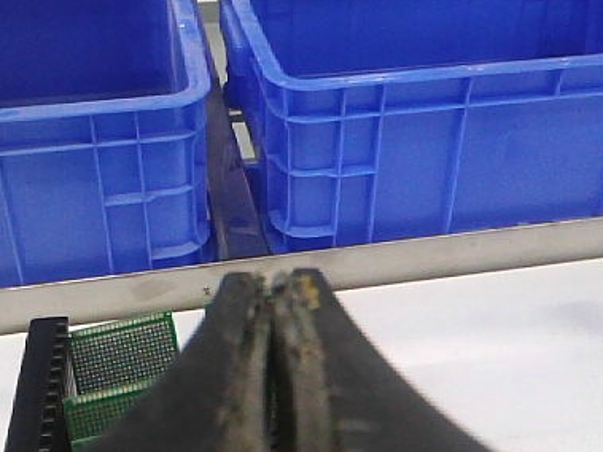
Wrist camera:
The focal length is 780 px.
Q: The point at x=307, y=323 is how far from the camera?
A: 10.3 centimetres or so.
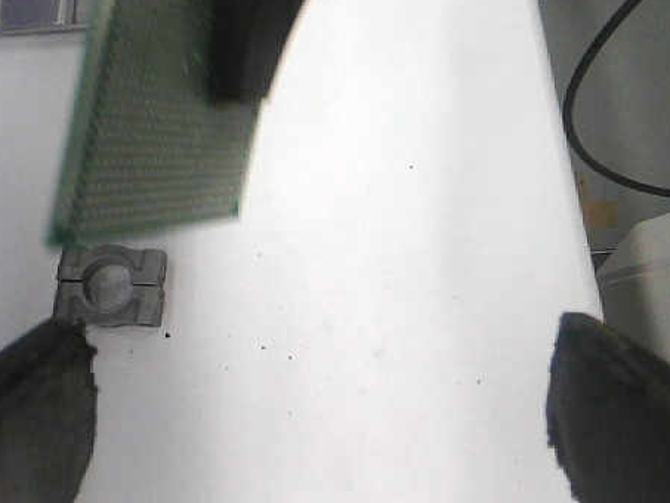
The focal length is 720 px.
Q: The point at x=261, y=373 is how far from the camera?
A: 35.4 centimetres or so.
